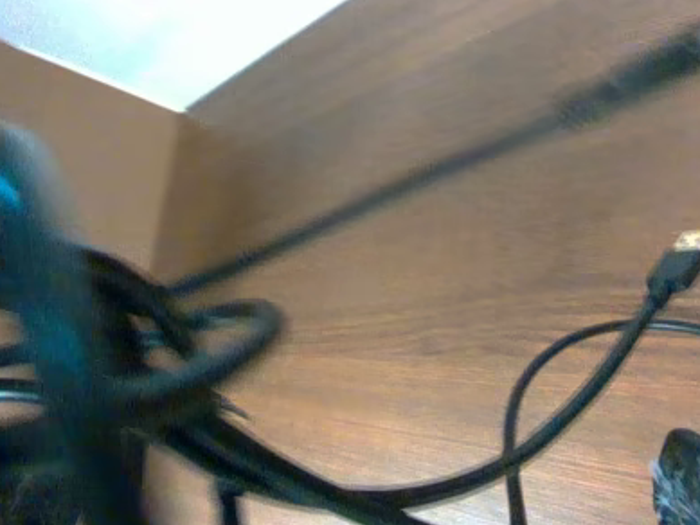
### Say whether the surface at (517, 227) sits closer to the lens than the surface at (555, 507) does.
no

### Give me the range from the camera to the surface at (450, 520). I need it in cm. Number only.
41.3

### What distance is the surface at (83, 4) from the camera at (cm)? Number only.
79.8

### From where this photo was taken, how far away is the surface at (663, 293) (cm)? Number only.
32.6

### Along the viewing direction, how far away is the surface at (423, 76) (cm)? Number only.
54.9

